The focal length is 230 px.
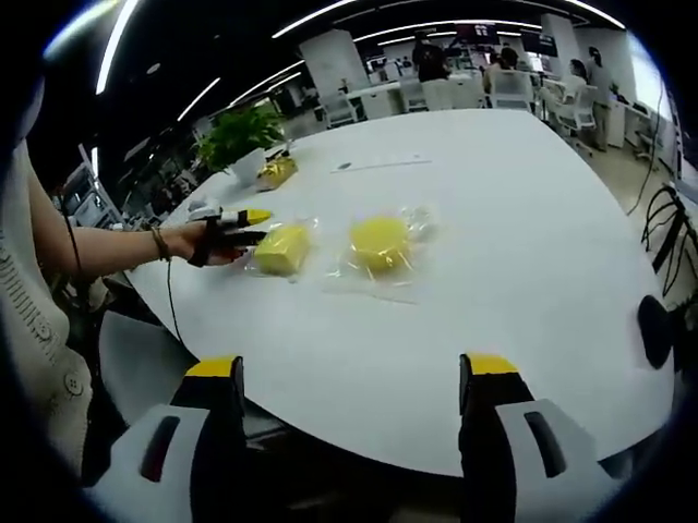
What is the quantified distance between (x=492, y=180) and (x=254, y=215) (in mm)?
466

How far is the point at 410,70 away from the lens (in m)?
3.971

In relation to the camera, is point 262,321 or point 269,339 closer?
point 269,339

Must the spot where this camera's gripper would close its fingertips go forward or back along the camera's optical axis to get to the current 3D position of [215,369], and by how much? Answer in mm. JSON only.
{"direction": "back", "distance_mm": 44}

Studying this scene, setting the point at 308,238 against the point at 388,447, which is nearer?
the point at 388,447

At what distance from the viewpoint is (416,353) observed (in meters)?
0.220

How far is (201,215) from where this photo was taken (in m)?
0.390

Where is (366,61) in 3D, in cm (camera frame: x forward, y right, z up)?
(409.0, 39.7, 480.0)

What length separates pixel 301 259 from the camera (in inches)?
15.33

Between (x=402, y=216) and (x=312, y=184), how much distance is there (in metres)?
0.340

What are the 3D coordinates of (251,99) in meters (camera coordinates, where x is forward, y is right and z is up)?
(4.204, -2.392, 3.817)

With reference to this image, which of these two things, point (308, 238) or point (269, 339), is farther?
point (308, 238)

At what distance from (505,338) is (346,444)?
0.194m

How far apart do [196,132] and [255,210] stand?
591.5cm

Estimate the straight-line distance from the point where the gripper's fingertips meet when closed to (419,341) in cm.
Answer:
12.4

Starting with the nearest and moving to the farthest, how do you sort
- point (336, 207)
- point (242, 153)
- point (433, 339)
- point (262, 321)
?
point (433, 339)
point (262, 321)
point (336, 207)
point (242, 153)

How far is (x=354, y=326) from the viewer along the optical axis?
0.270 meters

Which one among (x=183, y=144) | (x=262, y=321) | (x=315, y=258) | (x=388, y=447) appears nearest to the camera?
(x=388, y=447)

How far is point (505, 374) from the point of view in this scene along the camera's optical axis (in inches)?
2.92

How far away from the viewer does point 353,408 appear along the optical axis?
198 millimetres

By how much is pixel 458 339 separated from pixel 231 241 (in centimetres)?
41.8

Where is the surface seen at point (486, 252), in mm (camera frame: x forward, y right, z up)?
(274, 185, 8)

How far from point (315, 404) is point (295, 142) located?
1.389 meters

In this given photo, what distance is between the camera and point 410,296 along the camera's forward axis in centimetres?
27.2

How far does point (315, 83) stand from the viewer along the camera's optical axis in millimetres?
4261

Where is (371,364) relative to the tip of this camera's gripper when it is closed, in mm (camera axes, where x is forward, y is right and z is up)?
(101, 11, -59)

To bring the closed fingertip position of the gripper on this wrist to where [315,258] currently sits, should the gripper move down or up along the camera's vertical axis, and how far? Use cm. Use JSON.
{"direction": "up", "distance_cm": 5.4}
